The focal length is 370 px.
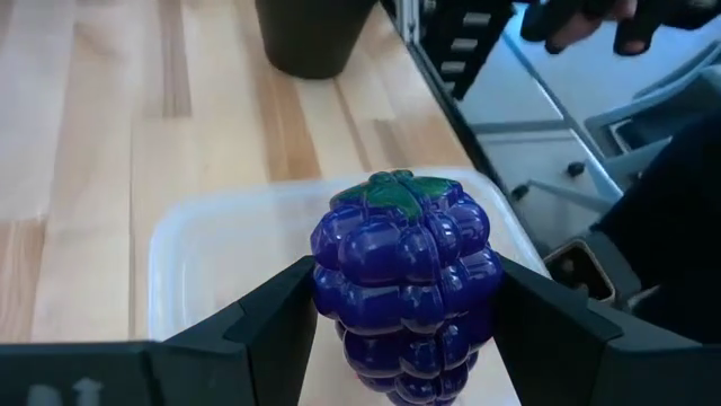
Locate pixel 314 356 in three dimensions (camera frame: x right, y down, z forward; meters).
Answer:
(-0.029, 0.087, 0.212)

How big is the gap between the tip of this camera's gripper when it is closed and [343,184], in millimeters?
82

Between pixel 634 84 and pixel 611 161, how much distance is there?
4.570 feet

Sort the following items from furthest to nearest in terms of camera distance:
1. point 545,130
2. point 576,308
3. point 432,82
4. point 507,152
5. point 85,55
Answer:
point 545,130, point 507,152, point 432,82, point 85,55, point 576,308

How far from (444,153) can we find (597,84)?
239.8 centimetres

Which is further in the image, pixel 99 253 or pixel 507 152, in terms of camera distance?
pixel 507 152

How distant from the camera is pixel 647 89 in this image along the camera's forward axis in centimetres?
111.5

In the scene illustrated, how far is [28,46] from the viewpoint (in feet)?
0.957

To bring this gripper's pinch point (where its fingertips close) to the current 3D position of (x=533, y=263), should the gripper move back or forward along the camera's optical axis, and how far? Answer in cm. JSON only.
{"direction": "forward", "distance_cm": 7.2}

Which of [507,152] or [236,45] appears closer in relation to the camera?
[236,45]

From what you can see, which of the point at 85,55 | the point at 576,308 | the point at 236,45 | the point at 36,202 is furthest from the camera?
the point at 236,45

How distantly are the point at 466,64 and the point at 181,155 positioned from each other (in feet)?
1.674

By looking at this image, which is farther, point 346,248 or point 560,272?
point 560,272

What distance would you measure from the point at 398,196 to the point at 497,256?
0.028m

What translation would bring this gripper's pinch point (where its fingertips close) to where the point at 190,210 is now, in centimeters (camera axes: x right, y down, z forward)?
(-8.3, -1.8, 4.3)

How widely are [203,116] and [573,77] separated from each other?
8.027ft

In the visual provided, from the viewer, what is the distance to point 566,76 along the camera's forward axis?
2167mm

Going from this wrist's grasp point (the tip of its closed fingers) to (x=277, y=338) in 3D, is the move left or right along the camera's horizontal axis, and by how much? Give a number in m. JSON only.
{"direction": "left", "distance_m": 0.027}

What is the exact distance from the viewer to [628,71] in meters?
2.136

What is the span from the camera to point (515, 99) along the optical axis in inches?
74.96

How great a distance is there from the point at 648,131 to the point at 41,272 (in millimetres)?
1324

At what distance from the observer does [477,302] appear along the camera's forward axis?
8.4 centimetres

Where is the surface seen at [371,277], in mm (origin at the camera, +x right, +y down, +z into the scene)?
(2, 15, 79)

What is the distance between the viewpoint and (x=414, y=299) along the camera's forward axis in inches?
3.05

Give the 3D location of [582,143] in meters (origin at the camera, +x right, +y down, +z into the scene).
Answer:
(1.100, -0.317, 1.823)

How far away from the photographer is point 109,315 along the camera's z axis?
0.200 m

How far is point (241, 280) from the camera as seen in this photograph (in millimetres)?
227
